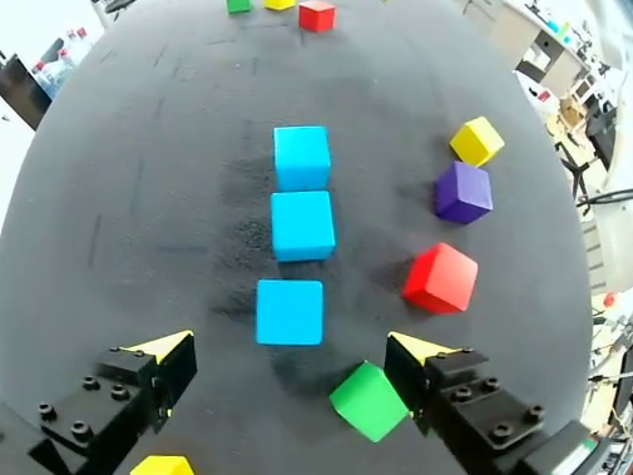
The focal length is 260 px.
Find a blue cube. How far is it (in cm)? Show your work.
Pixel: (290, 303)
Endpoints: (256, 312), (322, 312)
Size in the image = 322 - 256 = 66 px
Actual size: about 3.1 cm
Depth = focal length * actual size / size in the image = 260 * 3.1 / 66 = 12.2 cm
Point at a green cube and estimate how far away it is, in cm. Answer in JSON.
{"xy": [367, 402], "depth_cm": 10.5}
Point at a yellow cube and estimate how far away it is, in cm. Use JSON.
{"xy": [475, 143], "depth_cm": 15.6}
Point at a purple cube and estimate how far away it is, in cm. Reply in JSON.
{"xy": [461, 187], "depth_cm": 13.7}
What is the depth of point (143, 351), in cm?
7.4
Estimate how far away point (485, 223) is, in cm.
16.4
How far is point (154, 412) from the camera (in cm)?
6.2
